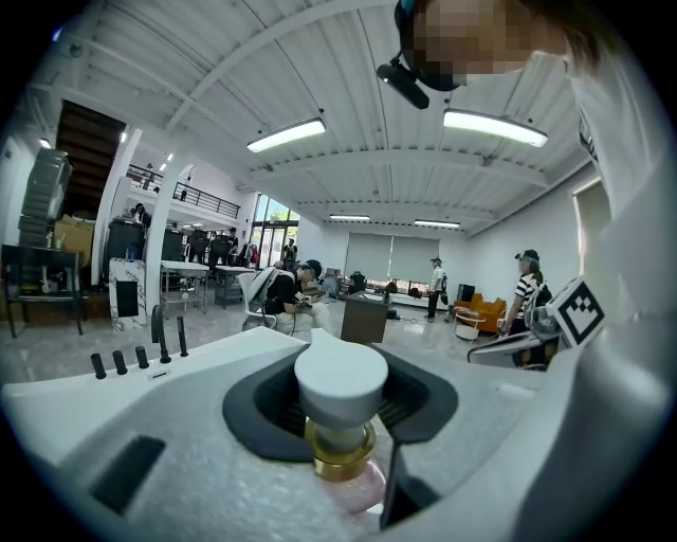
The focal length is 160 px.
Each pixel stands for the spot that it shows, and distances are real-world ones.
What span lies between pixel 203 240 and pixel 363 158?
3.348m

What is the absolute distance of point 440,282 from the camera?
3802 mm

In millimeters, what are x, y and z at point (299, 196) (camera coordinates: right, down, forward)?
(-1070, -1916, 4150)

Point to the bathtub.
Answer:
(196,363)

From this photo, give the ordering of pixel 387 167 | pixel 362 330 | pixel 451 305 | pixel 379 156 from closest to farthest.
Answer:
pixel 362 330 < pixel 379 156 < pixel 387 167 < pixel 451 305

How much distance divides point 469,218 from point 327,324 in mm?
4292

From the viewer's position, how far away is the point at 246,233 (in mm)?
5156

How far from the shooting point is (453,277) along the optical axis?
182.46 inches

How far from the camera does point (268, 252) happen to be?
512.8 centimetres

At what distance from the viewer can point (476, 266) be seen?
4091 millimetres

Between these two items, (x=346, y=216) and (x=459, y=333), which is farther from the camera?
(x=346, y=216)

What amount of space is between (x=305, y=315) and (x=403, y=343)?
69.57 inches

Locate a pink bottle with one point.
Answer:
[341,380]

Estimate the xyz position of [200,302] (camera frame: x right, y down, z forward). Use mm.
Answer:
(-2745, 737, 2540)

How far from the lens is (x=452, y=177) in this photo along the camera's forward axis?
2.259m

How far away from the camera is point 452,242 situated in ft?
15.094

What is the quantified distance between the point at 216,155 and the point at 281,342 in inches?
129.20

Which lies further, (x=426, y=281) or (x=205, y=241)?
(x=426, y=281)

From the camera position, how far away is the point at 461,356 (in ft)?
6.017
